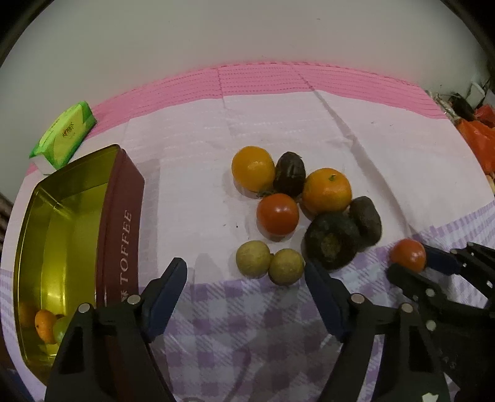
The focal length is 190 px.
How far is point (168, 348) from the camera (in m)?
0.11
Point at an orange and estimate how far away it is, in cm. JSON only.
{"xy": [327, 191], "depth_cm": 13.0}
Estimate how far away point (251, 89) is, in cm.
25.6
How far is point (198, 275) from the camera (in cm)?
13.4
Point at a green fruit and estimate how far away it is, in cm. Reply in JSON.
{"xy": [253, 257], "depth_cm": 11.8}
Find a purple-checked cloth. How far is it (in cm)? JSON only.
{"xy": [256, 341], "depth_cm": 10.9}
